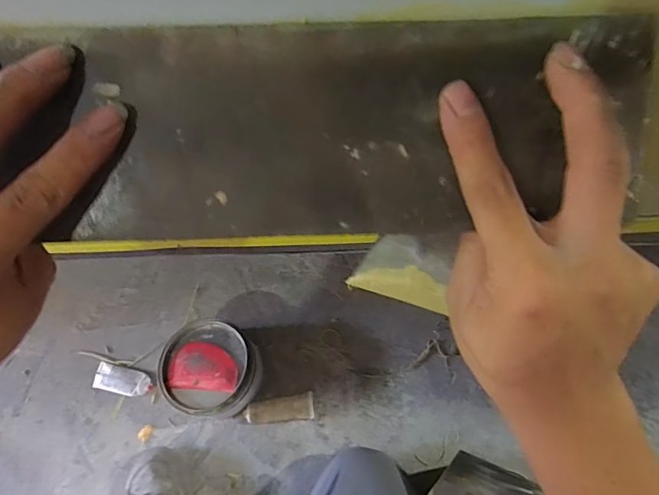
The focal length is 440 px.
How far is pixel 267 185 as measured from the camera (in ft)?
0.64

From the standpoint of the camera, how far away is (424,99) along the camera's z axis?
18.8cm

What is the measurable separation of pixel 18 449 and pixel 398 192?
89.1 cm

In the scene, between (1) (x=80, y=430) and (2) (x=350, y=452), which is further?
(1) (x=80, y=430)

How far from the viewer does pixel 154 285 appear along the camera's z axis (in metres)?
0.88

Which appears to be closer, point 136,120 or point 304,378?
point 136,120

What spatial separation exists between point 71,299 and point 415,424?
0.70m

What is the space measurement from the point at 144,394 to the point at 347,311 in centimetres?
38.8

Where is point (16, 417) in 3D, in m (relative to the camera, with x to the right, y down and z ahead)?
(-0.566, 0.308, 0.796)

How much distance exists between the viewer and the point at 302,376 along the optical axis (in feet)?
2.60

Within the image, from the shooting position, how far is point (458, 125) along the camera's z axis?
180 mm

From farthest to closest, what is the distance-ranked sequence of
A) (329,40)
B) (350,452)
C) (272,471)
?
(272,471)
(350,452)
(329,40)

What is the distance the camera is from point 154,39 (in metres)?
0.18

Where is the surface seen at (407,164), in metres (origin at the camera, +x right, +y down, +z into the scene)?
(0.034, -0.037, 0.193)

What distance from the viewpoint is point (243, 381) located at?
2.322ft

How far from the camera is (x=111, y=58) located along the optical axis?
0.602 ft

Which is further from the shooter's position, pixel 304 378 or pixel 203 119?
pixel 304 378

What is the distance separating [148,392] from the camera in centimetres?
77.6

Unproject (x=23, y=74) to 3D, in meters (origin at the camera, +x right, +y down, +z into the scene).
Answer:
(-0.117, -0.066, 0.169)

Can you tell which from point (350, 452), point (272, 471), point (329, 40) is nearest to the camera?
point (329, 40)

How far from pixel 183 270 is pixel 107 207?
713 millimetres

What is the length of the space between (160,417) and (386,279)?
0.68m

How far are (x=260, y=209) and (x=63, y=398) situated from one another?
2.656 ft
